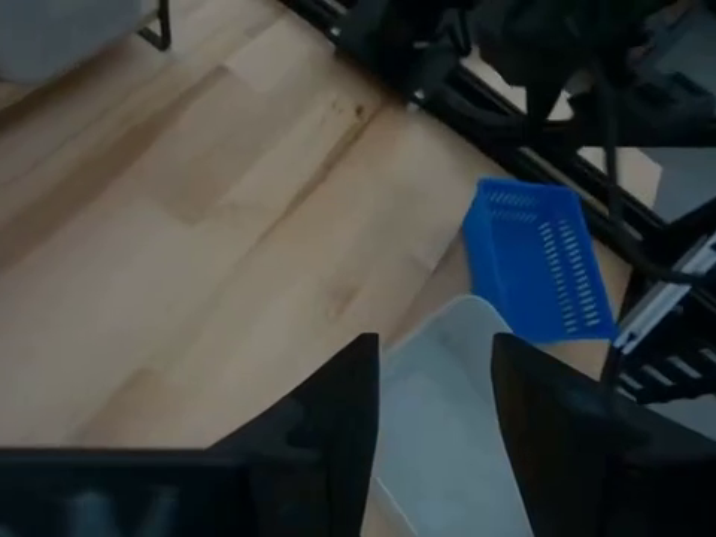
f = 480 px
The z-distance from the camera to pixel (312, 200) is 0.439m.
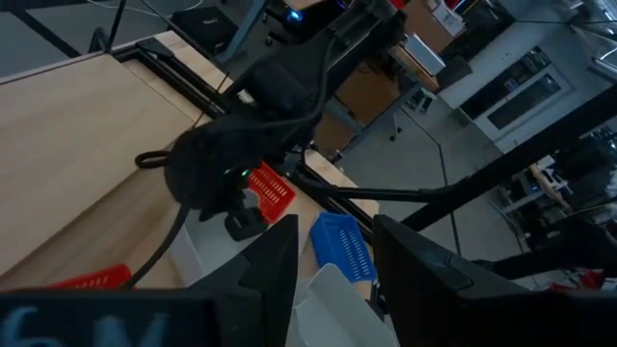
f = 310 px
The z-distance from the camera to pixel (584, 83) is 4.969m.
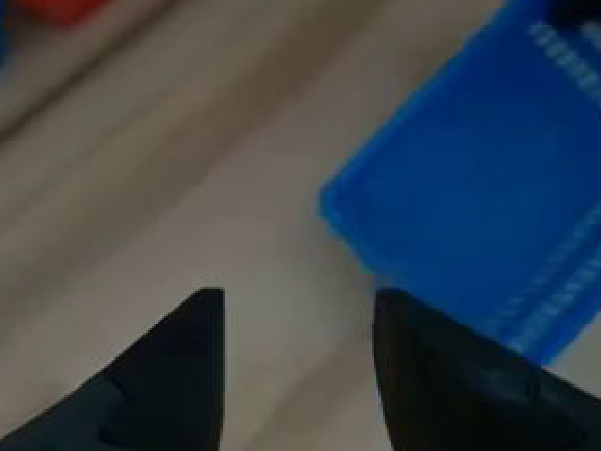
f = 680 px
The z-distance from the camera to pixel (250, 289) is 0.334m.
